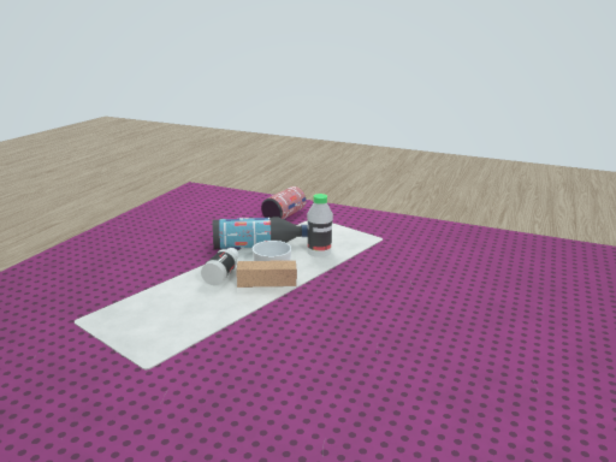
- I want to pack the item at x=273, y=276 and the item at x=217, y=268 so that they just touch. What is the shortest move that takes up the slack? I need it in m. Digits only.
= 0.011
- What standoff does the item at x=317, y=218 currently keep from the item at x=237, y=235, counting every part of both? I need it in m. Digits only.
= 0.011
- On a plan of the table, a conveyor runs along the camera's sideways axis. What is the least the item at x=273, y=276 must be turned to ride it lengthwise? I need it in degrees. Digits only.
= 4
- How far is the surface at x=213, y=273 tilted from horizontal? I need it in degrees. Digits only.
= 89
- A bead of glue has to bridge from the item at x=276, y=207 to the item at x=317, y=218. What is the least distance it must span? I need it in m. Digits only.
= 0.158
